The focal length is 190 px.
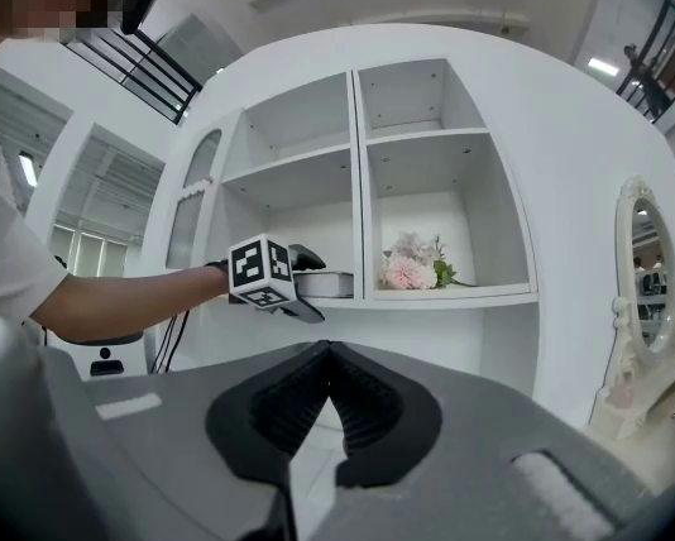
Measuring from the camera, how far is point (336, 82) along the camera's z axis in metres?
0.414

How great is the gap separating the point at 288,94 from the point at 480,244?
2.315ft

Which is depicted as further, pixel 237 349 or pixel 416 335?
pixel 237 349

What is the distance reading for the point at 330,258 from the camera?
1.926ft

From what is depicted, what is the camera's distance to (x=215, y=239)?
458mm

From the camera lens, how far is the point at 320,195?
54.7 cm

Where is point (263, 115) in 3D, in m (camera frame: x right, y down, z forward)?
(-0.260, -0.542, 0.520)

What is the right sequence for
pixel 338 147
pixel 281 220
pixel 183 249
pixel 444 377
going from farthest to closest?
pixel 281 220
pixel 183 249
pixel 338 147
pixel 444 377

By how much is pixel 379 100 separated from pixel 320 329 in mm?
740

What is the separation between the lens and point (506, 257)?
291 mm

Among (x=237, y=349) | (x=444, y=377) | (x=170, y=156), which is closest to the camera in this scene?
(x=444, y=377)

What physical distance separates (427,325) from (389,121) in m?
0.673

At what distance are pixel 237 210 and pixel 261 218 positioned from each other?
0.115 m

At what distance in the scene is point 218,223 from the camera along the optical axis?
461mm

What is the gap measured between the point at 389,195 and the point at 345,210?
0.145m

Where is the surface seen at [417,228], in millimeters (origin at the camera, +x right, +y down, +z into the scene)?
(228, -117, 510)

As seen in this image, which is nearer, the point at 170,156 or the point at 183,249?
the point at 183,249

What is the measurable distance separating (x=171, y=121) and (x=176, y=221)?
5.890 feet

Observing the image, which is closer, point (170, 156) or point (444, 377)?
point (444, 377)

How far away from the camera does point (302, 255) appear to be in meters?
0.358

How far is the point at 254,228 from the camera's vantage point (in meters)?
0.602

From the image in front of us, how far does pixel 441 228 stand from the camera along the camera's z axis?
48.8cm

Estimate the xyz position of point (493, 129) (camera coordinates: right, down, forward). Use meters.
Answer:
(0.307, -0.263, 0.251)
